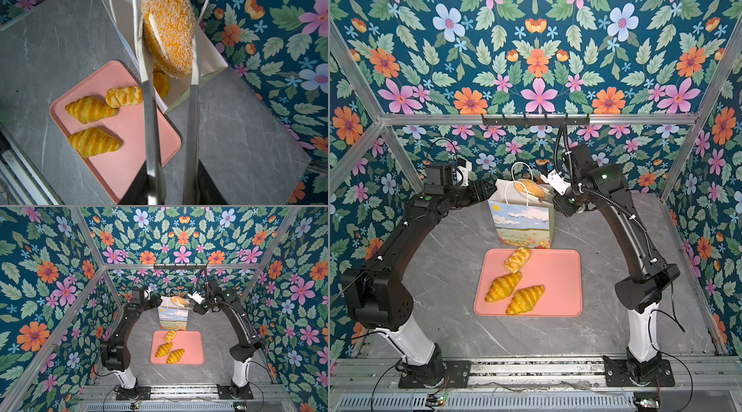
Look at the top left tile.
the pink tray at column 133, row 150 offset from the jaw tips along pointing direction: 210 mm
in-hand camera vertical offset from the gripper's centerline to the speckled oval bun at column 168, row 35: up by 88 mm
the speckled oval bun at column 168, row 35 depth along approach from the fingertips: 50 mm
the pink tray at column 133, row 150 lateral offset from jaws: left by 125 mm
